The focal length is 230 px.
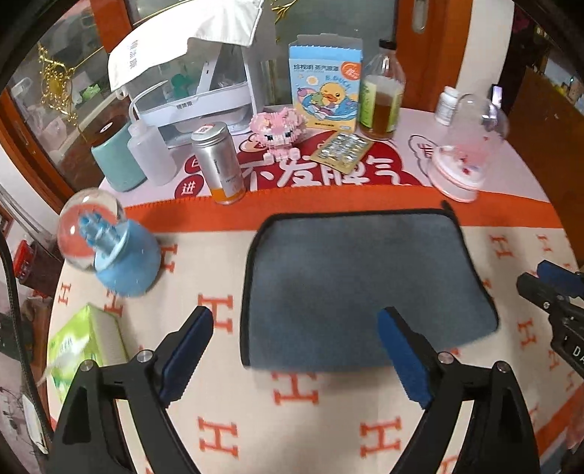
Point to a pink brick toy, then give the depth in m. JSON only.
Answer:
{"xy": [278, 128], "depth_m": 0.324}

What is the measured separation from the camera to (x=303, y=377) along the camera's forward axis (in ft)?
0.664

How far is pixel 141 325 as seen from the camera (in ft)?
0.779

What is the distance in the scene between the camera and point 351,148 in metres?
0.372

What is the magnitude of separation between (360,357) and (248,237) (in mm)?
196

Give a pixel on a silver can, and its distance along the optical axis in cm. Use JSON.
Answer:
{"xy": [220, 163], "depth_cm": 27.1}

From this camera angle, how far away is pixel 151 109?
325mm

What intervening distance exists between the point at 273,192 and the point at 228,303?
0.566 ft

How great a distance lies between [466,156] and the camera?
259mm

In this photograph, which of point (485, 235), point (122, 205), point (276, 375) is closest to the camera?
point (276, 375)

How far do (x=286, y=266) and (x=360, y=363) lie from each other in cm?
13.2

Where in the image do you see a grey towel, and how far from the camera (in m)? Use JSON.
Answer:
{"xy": [354, 279], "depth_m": 0.245}

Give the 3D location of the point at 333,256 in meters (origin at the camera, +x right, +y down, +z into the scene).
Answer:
(0.048, 0.022, 0.262)

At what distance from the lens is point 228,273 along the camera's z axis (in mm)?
270

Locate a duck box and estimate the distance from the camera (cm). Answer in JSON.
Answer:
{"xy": [324, 92], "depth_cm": 34.9}

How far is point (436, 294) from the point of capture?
223mm

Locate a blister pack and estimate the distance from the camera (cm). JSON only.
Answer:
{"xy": [341, 152], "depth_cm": 36.6}

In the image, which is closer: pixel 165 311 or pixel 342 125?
pixel 165 311

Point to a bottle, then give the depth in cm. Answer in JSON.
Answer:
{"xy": [382, 103], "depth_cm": 32.5}

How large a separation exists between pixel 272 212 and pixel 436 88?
0.553 metres

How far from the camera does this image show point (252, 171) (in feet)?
1.205

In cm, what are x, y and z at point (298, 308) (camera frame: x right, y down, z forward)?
(0.7, 7.3, 22.8)
